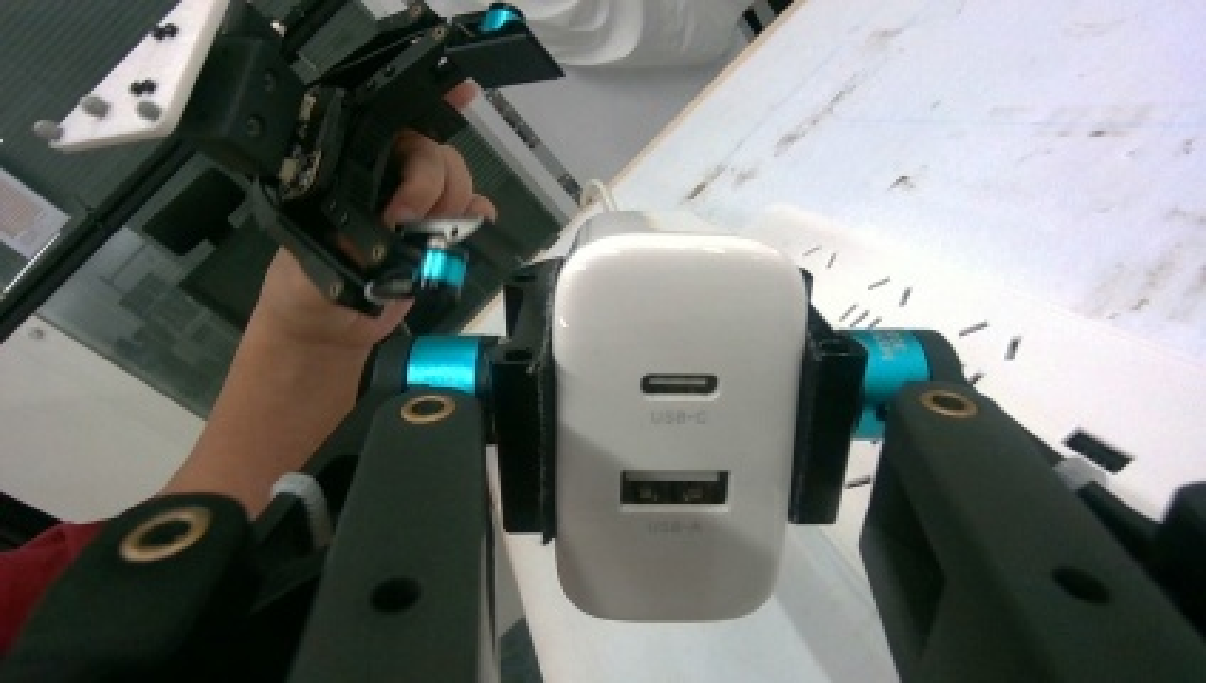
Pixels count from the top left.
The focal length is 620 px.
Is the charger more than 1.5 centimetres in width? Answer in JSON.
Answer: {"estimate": true}
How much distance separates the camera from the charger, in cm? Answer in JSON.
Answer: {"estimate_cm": 8.3}
